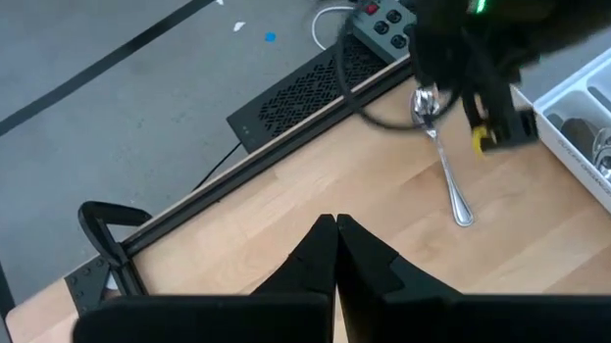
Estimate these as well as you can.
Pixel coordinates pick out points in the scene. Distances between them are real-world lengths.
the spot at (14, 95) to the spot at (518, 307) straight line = 215.5cm
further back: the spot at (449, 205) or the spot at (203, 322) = the spot at (449, 205)
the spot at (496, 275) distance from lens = 36.3cm
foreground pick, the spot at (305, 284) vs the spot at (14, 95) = the spot at (305, 284)
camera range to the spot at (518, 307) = 3.4cm
